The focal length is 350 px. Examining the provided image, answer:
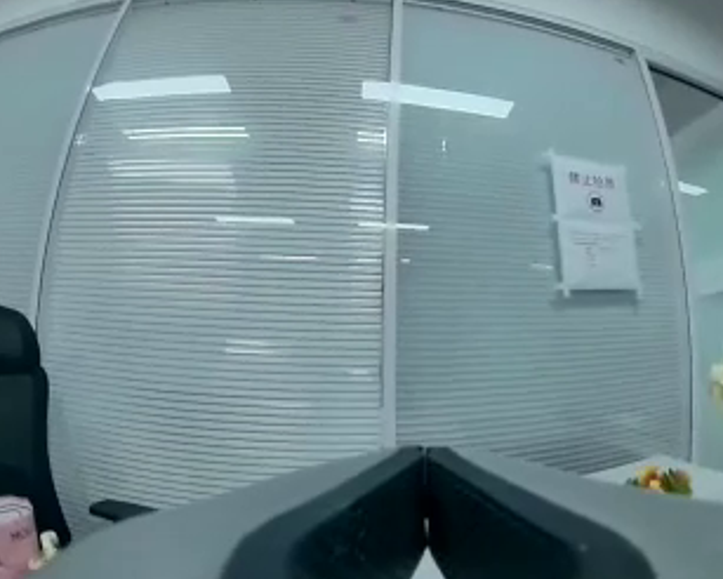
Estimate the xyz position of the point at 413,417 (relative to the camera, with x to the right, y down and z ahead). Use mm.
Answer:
(130, 339, 898)

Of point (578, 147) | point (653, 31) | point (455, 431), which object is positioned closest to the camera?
point (455, 431)

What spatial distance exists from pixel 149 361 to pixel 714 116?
255.8 cm

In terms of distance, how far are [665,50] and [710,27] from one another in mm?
683

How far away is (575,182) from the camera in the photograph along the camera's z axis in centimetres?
98.5

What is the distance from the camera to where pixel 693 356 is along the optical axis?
2.974 ft

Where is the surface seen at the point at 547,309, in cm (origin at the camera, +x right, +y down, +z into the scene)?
(53.7, 6.2, 94.0)

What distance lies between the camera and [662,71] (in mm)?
1109

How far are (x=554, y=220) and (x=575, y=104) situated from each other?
0.491 meters

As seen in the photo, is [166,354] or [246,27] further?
[246,27]

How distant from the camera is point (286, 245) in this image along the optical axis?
3.116ft

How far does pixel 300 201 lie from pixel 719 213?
174.5 centimetres

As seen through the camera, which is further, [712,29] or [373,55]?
[712,29]

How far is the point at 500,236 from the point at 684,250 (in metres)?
0.747

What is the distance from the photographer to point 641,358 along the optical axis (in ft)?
3.018

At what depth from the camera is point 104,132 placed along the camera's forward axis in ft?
3.244

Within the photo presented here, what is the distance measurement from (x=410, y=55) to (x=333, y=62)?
261 millimetres

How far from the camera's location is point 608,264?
37.43 inches

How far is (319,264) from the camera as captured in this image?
3.099 ft

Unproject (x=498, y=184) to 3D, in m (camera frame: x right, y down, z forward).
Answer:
(0.406, -0.318, 0.986)

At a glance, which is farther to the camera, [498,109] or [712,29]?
[712,29]

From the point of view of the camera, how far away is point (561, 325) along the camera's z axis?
3.060ft

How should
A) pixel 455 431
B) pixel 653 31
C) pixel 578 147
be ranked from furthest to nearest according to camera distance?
pixel 653 31
pixel 578 147
pixel 455 431
